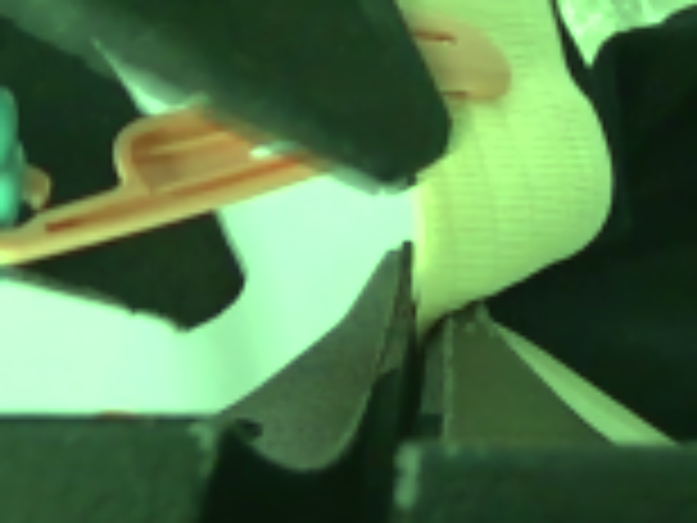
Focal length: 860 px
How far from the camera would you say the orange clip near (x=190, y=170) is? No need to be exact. about 112 mm
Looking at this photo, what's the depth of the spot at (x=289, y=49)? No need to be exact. about 82 mm
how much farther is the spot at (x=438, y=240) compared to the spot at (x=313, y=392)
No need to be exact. about 28 mm
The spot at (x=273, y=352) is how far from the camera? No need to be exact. about 503 mm
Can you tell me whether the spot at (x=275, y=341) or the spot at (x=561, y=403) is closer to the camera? the spot at (x=561, y=403)
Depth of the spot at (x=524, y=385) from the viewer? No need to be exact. about 89 mm
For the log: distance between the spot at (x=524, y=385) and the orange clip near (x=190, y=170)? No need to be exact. about 51 mm
